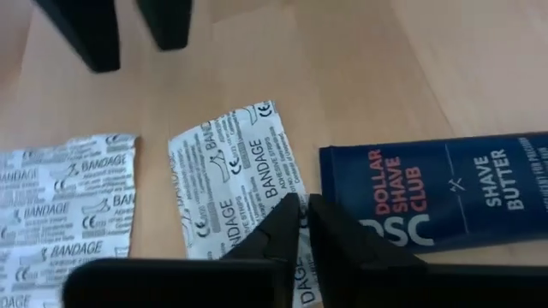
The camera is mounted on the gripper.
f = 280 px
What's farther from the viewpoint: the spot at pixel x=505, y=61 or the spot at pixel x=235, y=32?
spot at pixel x=235, y=32

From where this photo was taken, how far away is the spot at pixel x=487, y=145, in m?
0.089

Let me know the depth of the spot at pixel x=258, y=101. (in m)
0.135

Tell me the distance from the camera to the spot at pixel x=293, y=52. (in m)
0.141

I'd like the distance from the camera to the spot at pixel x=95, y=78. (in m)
0.168

